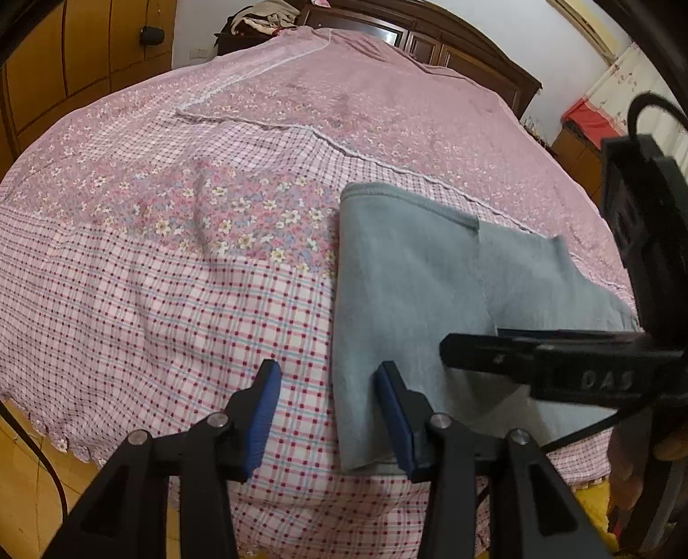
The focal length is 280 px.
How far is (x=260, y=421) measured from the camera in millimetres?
82

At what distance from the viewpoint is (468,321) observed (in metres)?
0.151

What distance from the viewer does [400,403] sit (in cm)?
8.8

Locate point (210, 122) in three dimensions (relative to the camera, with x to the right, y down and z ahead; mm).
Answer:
(-136, -168, 233)

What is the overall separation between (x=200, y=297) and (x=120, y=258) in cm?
7.2

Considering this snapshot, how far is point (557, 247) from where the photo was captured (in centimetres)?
24.9

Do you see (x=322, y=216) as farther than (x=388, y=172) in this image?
No

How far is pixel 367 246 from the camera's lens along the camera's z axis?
14.7 cm

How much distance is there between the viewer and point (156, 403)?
113mm

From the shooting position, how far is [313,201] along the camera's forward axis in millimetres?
183

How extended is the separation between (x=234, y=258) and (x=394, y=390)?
0.108m

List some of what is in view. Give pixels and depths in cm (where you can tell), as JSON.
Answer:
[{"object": "pink bedspread", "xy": [158, 260], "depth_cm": 14.6}, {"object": "dark wooden headboard", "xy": [429, 25]}, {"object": "curtain", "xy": [595, 115]}]

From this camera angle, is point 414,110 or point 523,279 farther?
point 414,110

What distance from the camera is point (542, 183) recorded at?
18.31 inches

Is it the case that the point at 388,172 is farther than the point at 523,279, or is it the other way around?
the point at 388,172

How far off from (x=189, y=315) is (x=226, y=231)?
2.15 inches

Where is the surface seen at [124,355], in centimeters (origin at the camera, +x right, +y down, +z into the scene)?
(-13.2, 4.4, 12.5)

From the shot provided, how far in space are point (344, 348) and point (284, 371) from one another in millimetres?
30
